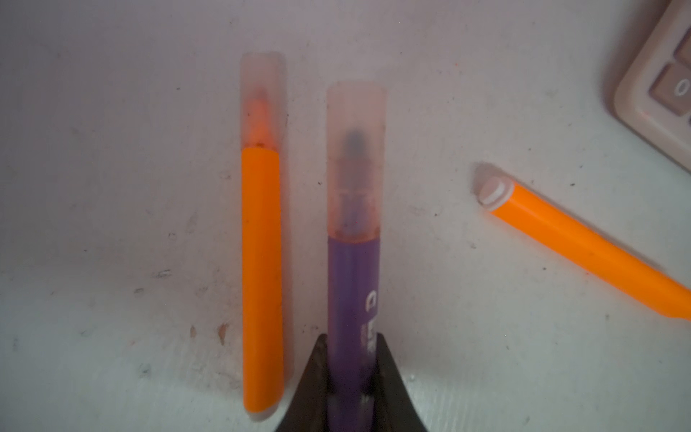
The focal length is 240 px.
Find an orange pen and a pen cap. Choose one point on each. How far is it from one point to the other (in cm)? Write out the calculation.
Orange pen: pixel (512, 203), depth ≈ 9.6 cm
Pen cap: pixel (262, 66), depth ≈ 10.4 cm
Offset in the image plane ≈ 11.6 cm
Depth offset = 10.4 - 9.6 = 0.8 cm
Total distance = √(offset in the image plane² + depth offset²) = √(11.6² + 0.8²) = 11.6 cm
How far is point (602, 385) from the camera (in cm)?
10.8
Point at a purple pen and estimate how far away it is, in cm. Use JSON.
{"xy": [346, 330], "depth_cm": 6.5}
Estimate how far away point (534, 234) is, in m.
0.102
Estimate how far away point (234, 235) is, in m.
0.104
